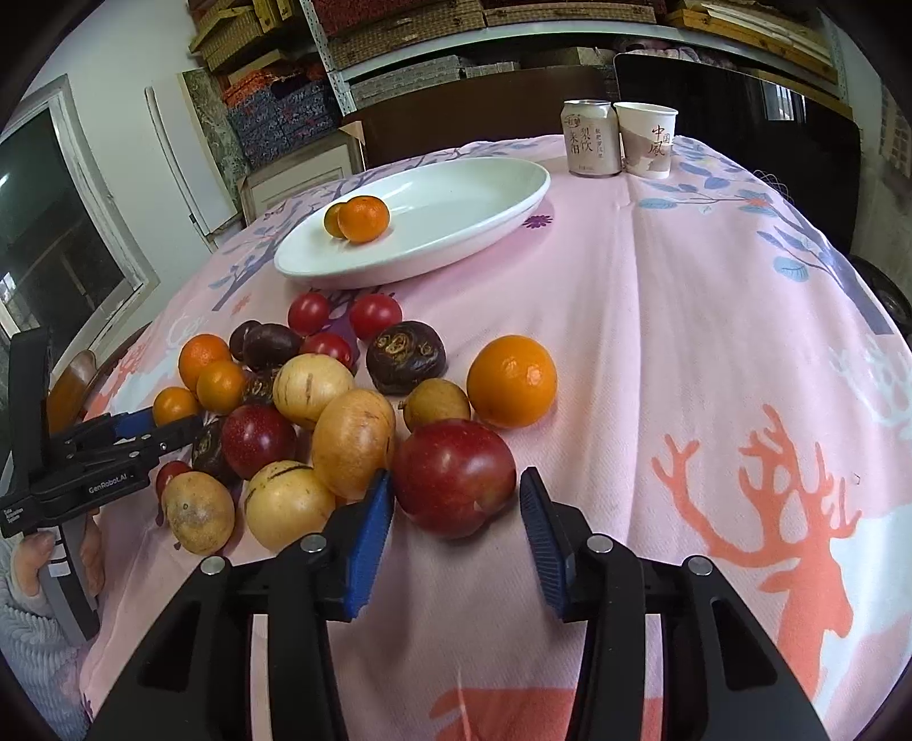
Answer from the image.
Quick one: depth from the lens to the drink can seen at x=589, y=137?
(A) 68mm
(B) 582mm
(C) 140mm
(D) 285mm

(D) 285mm

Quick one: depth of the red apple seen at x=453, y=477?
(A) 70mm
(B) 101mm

(B) 101mm

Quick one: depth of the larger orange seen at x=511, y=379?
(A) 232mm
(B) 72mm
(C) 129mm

(C) 129mm

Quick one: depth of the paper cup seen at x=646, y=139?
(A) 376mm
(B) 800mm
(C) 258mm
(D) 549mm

(C) 258mm

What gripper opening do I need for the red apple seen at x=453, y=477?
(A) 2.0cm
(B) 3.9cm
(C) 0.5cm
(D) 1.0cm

(B) 3.9cm

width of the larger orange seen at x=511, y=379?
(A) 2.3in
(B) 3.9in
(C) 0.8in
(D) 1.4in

(D) 1.4in

